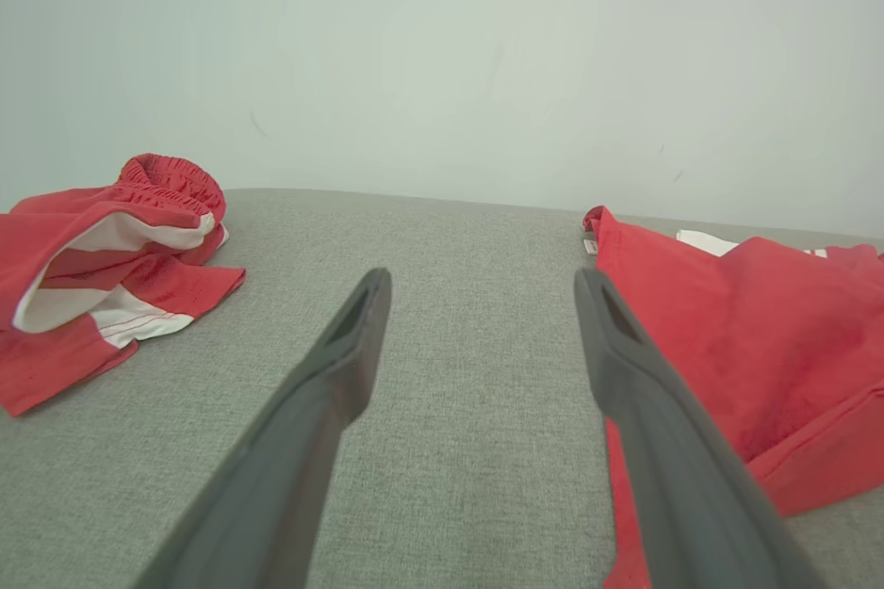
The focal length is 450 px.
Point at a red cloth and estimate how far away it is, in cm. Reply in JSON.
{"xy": [73, 279], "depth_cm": 23.0}
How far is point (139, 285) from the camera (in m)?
0.27
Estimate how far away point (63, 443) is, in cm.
20.3
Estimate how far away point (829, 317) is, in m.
0.25
